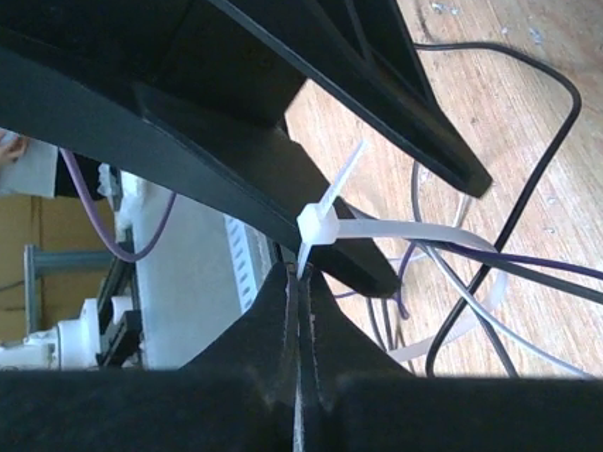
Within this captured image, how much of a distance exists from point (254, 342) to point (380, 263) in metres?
0.067

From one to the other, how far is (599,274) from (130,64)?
0.534 ft

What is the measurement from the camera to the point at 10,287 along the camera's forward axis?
3178mm

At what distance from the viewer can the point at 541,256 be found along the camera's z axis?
0.689 feet

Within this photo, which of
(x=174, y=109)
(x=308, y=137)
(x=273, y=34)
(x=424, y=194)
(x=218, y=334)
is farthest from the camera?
(x=218, y=334)

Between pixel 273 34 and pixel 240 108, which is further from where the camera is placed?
pixel 240 108

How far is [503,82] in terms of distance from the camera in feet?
0.736

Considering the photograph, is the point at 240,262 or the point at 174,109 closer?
the point at 174,109

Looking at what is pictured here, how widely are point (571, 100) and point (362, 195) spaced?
138 mm

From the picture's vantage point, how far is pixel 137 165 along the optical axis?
146 millimetres

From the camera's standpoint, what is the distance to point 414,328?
278mm

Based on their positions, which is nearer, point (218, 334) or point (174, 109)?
point (174, 109)

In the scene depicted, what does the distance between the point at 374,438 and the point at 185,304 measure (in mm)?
600

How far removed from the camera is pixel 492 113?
0.230 m

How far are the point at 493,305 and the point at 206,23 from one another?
0.153m

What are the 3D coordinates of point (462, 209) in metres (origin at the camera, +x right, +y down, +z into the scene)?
(0.071, -0.007, 0.243)

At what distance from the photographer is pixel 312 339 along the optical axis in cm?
9.3

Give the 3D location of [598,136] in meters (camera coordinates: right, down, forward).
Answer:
(0.103, -0.031, 0.188)

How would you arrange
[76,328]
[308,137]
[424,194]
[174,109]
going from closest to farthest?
[174,109] < [424,194] < [308,137] < [76,328]

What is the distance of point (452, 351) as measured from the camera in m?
0.254

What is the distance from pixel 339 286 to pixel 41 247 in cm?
337.1

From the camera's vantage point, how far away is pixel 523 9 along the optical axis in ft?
0.703

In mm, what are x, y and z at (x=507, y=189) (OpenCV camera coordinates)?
(84, -15, 224)
